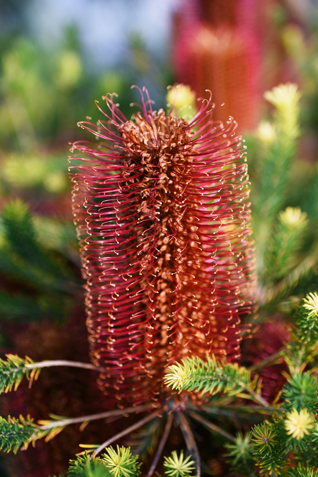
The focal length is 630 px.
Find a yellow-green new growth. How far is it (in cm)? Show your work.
Location: (286, 108)
Edge pixels: (280, 84), (292, 138)
Size in pixels = √((292 - 280)² + (138 - 84)²) = 55 px
Physical size ≈ 3.1 cm
Depth = focal length · physical size / size in pixels = 630 · 3.1 / 55 = 35.5 cm
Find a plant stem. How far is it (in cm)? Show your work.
Location: (93, 417)
Edge pixels: (39, 427), (149, 407)
Size in pixels = √((149 - 39)² + (427 - 407)²) = 112 px
Physical size ≈ 5.3 cm
Depth = focal length · physical size / size in pixels = 630 · 5.3 / 112 = 29.8 cm
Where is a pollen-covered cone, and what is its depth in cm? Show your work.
Location: (162, 243)
Edge pixels: (146, 92), (160, 400)
Size in pixels = √((160 - 146)² + (400 - 92)²) = 308 px
Physical size ≈ 14.2 cm
Depth = focal length · physical size / size in pixels = 630 · 14.2 / 308 = 29.0 cm
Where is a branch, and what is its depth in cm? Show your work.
Location: (125, 432)
Edge pixels: (93, 452), (156, 412)
Size in pixels = √((156 - 93)² + (452 - 412)²) = 75 px
Physical size ≈ 3.5 cm
Depth = focal length · physical size / size in pixels = 630 · 3.5 / 75 = 29.4 cm
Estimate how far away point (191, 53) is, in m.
0.43
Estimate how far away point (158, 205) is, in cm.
27.1
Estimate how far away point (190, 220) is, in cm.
28.2
